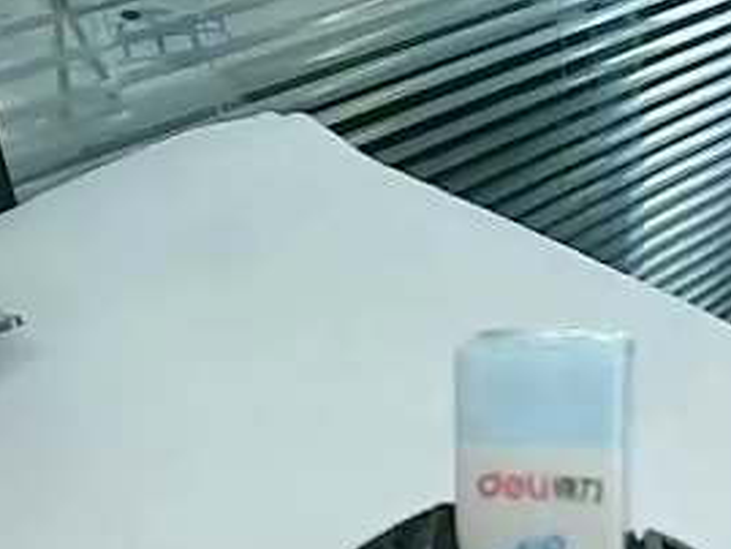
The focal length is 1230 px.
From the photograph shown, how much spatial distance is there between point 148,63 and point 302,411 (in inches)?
11.23

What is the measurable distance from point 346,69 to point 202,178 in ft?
0.570

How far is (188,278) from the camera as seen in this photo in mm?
586

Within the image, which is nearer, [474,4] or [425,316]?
[425,316]

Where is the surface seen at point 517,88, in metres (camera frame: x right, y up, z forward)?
(0.110, 0.136, 0.900)

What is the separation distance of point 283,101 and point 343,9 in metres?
0.069

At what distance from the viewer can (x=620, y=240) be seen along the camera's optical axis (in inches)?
40.76

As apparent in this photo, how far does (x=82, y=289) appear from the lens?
22.81 inches

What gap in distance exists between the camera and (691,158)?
1.057 meters

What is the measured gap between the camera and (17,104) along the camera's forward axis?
26.37 inches

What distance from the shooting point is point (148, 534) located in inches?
17.69

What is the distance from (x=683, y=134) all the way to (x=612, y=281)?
511 mm

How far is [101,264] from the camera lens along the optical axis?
0.597 meters

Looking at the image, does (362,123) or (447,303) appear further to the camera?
(362,123)

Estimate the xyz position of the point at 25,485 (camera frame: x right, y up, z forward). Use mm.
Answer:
(-123, -78, 472)

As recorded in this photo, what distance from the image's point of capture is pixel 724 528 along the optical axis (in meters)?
0.435

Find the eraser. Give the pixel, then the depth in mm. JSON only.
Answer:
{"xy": [544, 430], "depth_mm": 131}
